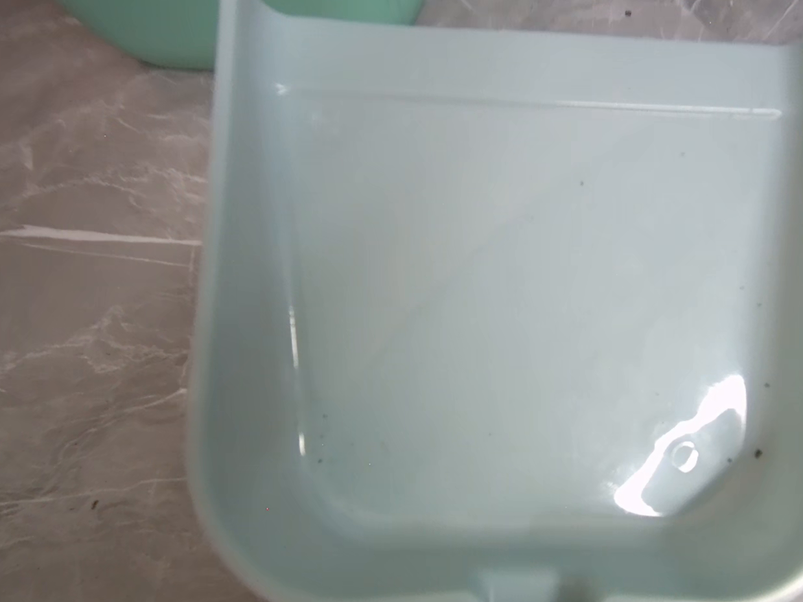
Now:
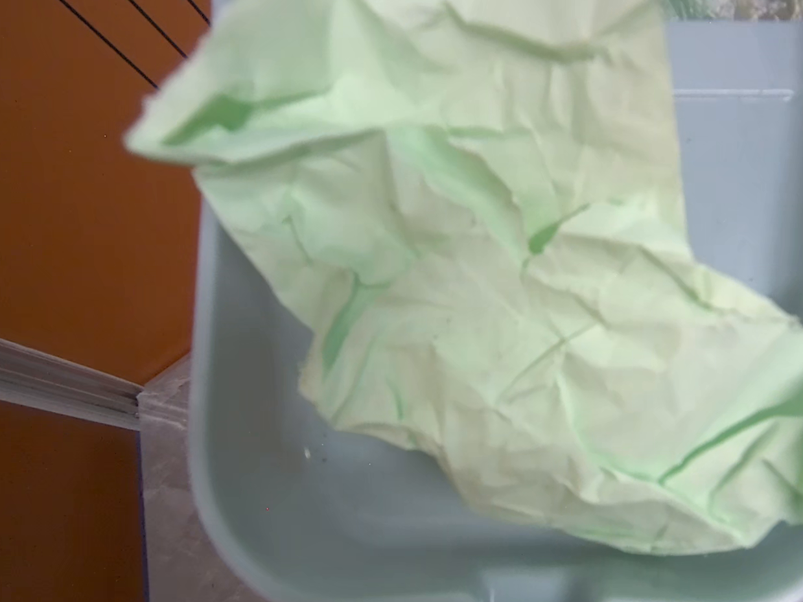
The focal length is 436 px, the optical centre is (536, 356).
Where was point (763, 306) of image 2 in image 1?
moved
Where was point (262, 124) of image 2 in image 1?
out of view
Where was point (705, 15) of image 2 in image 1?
out of view
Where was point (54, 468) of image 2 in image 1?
out of view
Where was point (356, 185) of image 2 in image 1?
out of view
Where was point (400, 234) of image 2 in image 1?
out of view
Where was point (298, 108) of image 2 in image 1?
out of view
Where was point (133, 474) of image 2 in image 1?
out of view
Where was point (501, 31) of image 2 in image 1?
out of view
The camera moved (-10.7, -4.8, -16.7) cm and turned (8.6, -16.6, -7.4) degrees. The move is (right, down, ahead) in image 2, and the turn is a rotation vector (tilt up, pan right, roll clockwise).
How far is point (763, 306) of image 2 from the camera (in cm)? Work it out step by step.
Same point in image 1: it moved, so can't triangulate
Depth by eye: about 8.6 cm
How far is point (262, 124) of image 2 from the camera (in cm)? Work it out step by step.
Same point in image 1: out of view, so can't triangulate
Depth by eye: about 7.6 cm
